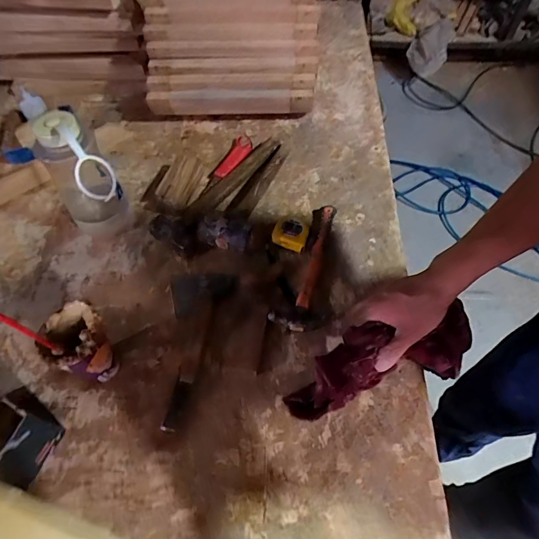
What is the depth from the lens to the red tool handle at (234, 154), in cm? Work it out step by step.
Opposite edges: (247, 136), (219, 178)
True size across the view ≈ 11.7 cm
Size in pixels = √((247 − 219)² + (178 − 136)²) = 50 px
Focal length ≈ 400 px
Distance from the camera = focal length × true size / size in pixels = 400 × 11.7 / 50 = 93.6 cm
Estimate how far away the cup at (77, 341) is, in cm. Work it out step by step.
Opposite edges: (35, 344), (110, 344)
True size across the view ≈ 10.9 cm
Size in pixels = 110 − 35 = 75 px
Distance from the camera = focal length × true size / size in pixels = 400 × 10.9 / 75 = 58.1 cm
